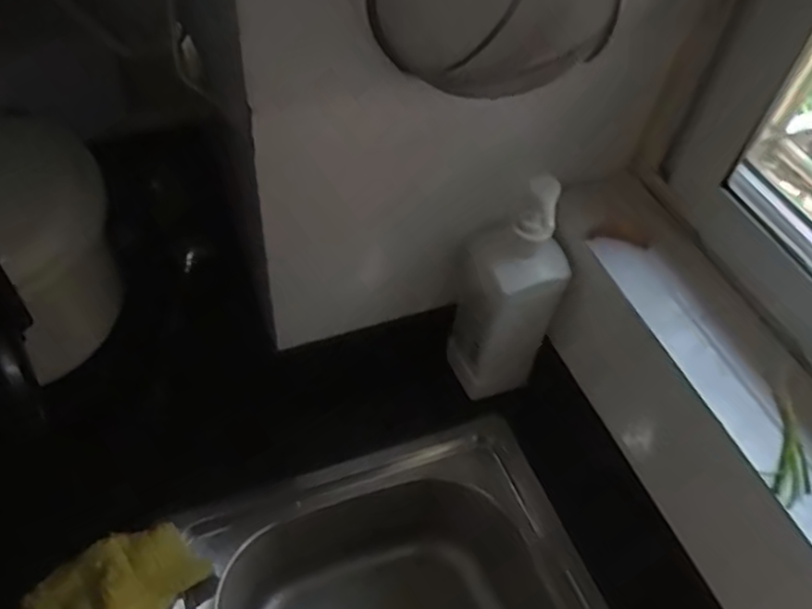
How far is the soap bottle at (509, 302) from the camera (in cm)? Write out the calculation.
Opposite edges: (555, 178), (464, 389)
Physical size ~ 24.1 cm
Size in the image = sqrt((555 - 464)**2 + (389 - 178)**2) = 230 px
Focal length ~ 680 px
Depth = focal length * physical size / size in the image = 680 * 24.1 / 230 = 71.3 cm
